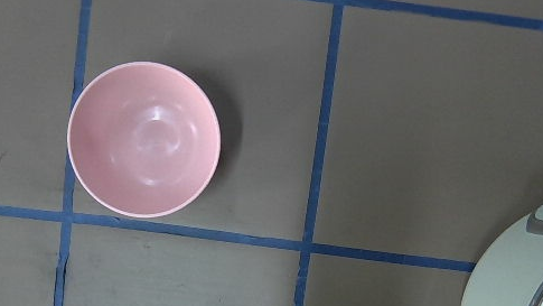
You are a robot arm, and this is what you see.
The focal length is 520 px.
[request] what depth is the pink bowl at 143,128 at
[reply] 50.1 centimeters
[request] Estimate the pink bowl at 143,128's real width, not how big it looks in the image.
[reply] 13.5 centimeters
